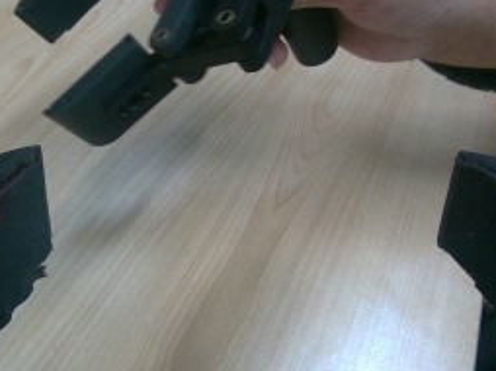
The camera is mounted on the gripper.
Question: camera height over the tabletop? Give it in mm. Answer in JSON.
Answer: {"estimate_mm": 224}

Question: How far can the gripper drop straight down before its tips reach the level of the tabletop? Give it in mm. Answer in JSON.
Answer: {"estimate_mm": 132}

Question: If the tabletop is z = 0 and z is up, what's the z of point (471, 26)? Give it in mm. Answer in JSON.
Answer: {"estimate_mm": 126}

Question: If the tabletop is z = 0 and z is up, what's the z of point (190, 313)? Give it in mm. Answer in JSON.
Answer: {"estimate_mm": 0}

